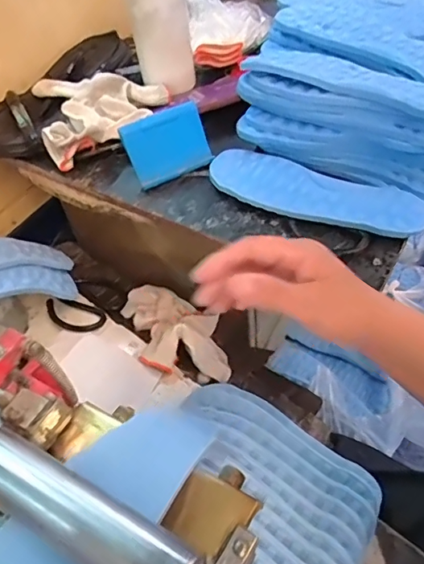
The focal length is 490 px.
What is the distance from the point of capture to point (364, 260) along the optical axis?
1.637 feet

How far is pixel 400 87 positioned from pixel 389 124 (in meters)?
0.038

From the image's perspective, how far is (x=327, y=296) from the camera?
32.0 centimetres

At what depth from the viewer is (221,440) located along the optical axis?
517 mm

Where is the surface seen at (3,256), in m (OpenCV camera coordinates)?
(-0.264, -0.032, 0.645)

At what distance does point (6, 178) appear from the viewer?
0.753 m

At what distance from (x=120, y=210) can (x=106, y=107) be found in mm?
143

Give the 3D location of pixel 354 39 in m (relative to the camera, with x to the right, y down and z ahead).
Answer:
(0.165, -0.281, 0.560)

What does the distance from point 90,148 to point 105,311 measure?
225 mm

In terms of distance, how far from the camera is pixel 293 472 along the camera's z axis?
0.500 meters

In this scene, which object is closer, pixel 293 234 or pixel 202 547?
pixel 202 547

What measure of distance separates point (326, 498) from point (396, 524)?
0.094 meters

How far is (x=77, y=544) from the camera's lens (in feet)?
0.904

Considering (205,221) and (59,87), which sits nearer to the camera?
(205,221)

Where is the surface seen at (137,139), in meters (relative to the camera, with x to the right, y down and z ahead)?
(-0.087, -0.168, 0.585)

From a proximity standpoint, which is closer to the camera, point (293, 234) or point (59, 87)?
point (293, 234)

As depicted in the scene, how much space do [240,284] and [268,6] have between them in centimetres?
78.5

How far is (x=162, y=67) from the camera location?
0.678m

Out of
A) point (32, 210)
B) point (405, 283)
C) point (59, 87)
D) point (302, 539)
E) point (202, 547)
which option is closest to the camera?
point (202, 547)

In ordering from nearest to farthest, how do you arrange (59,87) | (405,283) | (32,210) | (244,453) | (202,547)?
(202,547)
(244,453)
(59,87)
(32,210)
(405,283)

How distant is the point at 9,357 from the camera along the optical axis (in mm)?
362

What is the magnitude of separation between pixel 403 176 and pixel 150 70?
37.8 cm

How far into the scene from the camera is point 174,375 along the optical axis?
632 mm
